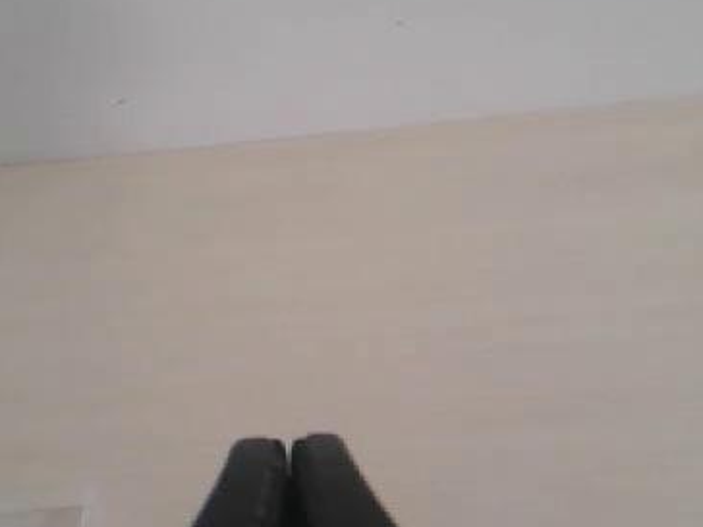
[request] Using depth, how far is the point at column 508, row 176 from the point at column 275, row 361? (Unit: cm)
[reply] approximately 24.0 centimetres
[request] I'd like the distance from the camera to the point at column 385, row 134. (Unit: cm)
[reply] approximately 71.1 centimetres
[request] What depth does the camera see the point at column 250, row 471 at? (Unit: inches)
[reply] approximately 4.1 inches
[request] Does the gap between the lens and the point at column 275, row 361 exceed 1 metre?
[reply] no
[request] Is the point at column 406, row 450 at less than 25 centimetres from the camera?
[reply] no
